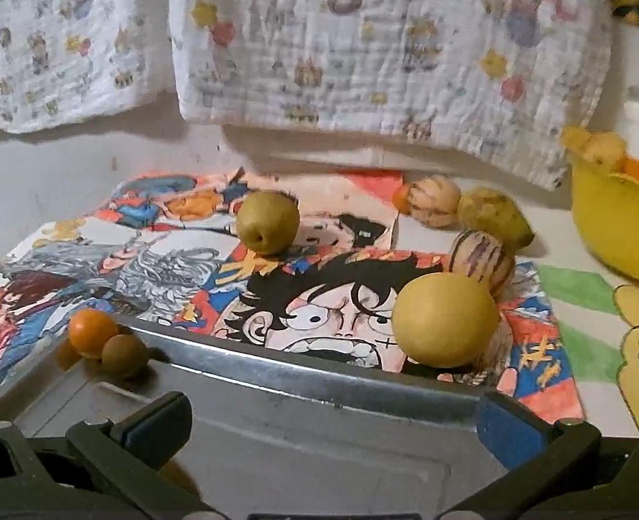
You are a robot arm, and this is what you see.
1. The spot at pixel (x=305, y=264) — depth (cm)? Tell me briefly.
That's 37cm.
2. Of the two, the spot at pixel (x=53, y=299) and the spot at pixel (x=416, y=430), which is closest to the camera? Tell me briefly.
That would be the spot at pixel (x=416, y=430).
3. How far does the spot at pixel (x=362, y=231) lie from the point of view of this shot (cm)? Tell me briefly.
About 42cm.
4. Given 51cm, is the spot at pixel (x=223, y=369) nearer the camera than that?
Yes
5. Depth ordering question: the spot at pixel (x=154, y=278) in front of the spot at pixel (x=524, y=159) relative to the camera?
Yes
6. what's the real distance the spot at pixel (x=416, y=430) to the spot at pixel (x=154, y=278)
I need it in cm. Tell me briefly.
Just about 25cm.
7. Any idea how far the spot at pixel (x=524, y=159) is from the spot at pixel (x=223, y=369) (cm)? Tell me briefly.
36cm
